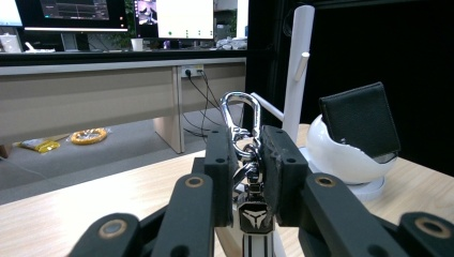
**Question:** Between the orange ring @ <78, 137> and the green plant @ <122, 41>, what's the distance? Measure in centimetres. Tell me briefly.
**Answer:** Roughly 89.5 cm in a straight line.

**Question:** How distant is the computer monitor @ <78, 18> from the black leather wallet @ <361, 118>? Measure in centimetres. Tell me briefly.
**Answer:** It's about 192.2 cm.

